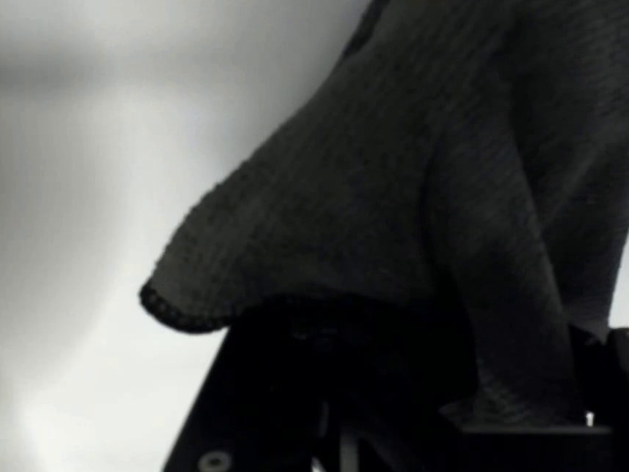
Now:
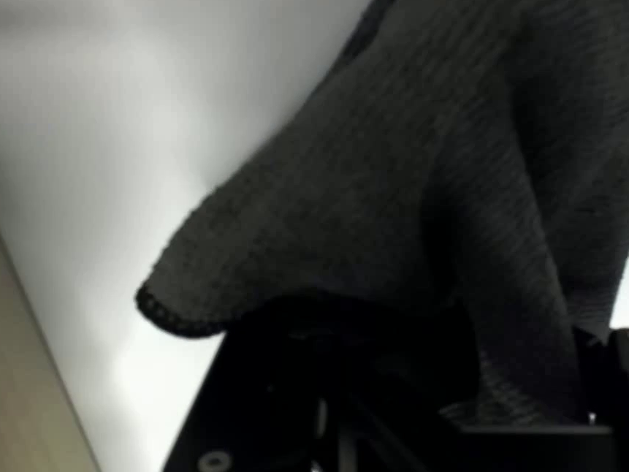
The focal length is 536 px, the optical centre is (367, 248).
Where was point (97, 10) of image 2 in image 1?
out of view
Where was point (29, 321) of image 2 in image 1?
out of view
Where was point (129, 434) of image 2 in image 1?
[26, 436]
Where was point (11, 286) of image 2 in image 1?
out of view
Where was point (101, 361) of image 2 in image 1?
out of view
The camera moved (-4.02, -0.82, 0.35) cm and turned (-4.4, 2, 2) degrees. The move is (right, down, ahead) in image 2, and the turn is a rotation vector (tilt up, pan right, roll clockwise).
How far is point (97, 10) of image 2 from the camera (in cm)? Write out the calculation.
In image 1: out of view, so can't triangulate
Estimated depth ≈ 12.7 cm
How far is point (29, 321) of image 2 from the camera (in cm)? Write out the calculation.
In image 1: out of view, so can't triangulate
Estimated depth ≈ 15.1 cm
